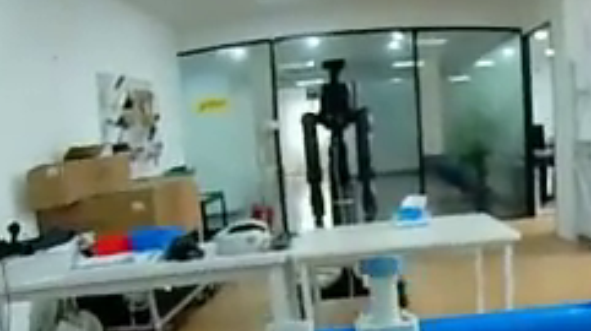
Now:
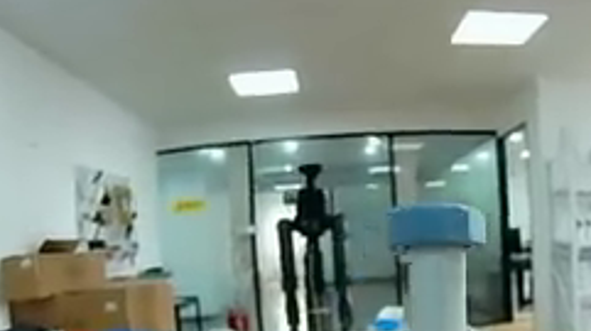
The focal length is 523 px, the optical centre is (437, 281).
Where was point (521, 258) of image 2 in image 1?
[544, 154]
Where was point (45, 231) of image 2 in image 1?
[69, 139]
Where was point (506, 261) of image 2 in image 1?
[530, 156]
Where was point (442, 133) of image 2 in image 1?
[466, 29]
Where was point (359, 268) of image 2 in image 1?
[383, 160]
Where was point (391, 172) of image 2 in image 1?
[414, 67]
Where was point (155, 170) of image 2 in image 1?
[177, 71]
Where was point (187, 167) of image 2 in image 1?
[209, 67]
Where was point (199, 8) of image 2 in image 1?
out of view
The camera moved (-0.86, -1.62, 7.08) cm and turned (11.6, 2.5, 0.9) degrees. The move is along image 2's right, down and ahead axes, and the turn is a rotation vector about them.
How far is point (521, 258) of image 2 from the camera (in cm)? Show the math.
In image 1: (544, 154)
Lens distortion: small
Without the rotation = (544, 154) rotated by (-11.6, -2.5, -0.9) degrees = (517, 261)
Disparity in x = 517 - 521 = -4 px, too small to triangulate
Depth ~ 603.4 cm
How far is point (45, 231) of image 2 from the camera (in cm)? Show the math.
In image 1: (69, 139)
Lens distortion: too large to triangulate
Depth ~ 286.1 cm
